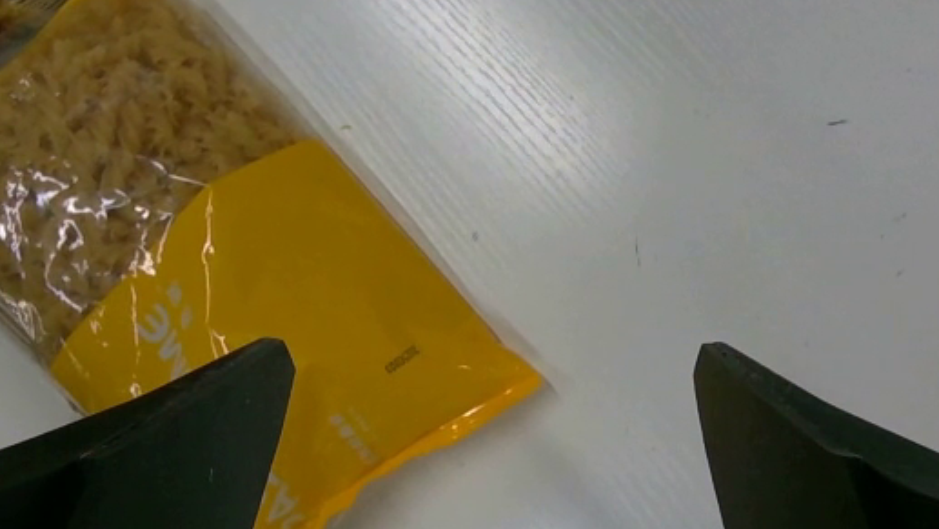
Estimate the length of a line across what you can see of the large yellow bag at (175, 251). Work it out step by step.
Real size ≈ 23.8 cm
Edge pixels: (7, 67), (380, 475)
Size in pixels = sqrt((380 - 7)^2 + (475 - 67)^2) = 553 px
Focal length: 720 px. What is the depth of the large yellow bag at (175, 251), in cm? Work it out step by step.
Distance from the camera = focal length * real size / size in pixels = 720 * 23.8 / 553 = 31.0 cm
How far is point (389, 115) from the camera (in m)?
0.33
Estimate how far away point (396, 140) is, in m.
0.33
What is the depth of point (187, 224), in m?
0.28
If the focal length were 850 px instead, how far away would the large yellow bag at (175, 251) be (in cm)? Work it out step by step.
Distance from the camera = focal length * real size / size in pixels = 850 * 23.8 / 553 = 36.6 cm
